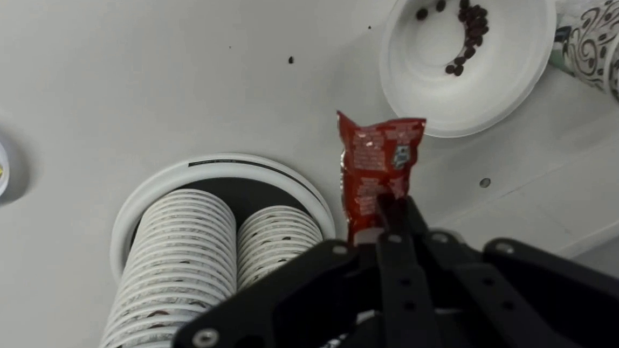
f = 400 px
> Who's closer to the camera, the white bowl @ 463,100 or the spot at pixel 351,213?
Weighing the white bowl @ 463,100 against the spot at pixel 351,213 for camera distance, the nearer is the spot at pixel 351,213.
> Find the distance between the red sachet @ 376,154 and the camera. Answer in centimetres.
The image puts the red sachet @ 376,154 at a depth of 14.8 cm.
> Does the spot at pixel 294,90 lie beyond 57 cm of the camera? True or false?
false
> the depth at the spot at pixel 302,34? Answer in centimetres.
The camera depth at the spot at pixel 302,34 is 35.0 cm.
